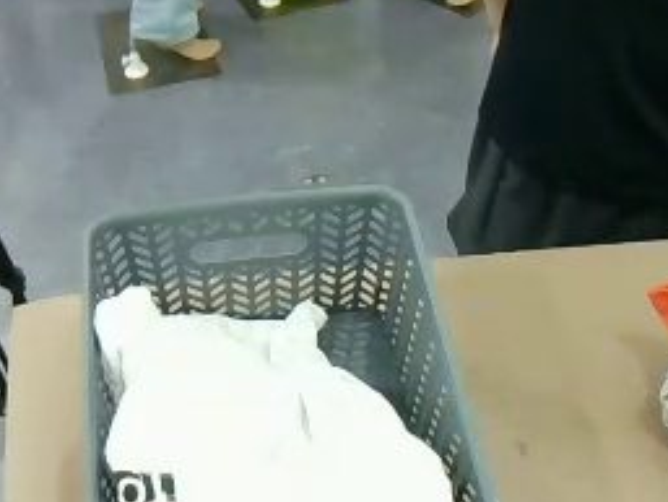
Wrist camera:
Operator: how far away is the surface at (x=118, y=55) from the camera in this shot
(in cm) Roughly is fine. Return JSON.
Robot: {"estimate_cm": 244}
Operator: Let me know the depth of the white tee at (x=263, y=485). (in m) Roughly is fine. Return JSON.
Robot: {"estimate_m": 0.51}
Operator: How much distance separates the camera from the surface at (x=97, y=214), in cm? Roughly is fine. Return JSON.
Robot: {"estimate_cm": 204}
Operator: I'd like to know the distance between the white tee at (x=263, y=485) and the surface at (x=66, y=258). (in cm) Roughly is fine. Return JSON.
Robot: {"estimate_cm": 153}
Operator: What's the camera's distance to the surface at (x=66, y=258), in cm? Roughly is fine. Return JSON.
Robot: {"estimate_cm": 195}
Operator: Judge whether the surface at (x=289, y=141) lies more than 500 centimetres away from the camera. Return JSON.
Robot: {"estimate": false}
